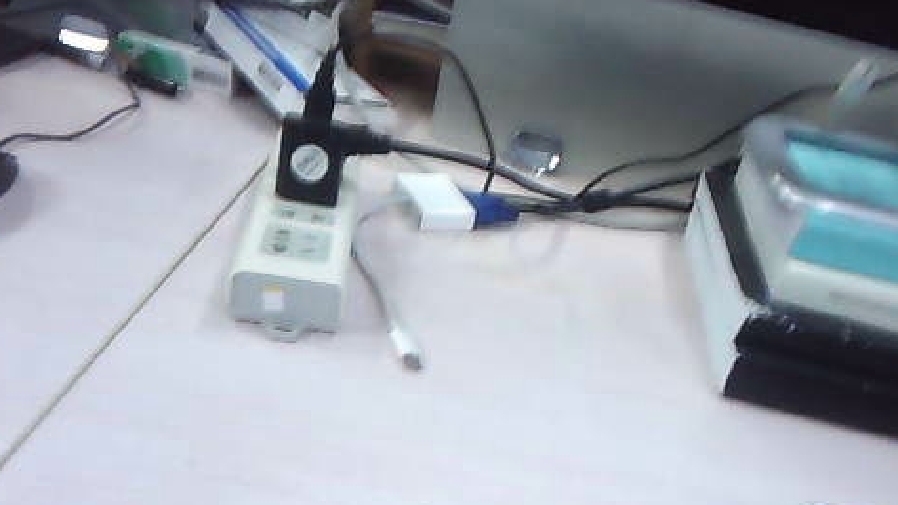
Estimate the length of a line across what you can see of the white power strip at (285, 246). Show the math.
Real size ≈ 5.5 cm
Edge pixels: (241, 240), (348, 256)
Size in pixels = sqrt((348 - 241)^2 + (256 - 240)^2) = 108 px
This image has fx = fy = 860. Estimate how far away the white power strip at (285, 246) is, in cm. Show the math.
Depth = focal length * real size / size in pixels = 860 * 5.5 / 108 = 43.8 cm
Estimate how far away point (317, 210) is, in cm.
49.0
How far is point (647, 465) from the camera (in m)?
0.419
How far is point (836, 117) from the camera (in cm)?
61.4
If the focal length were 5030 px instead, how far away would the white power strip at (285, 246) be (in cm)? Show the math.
Depth = focal length * real size / size in pixels = 5030 * 5.5 / 108 = 256.2 cm
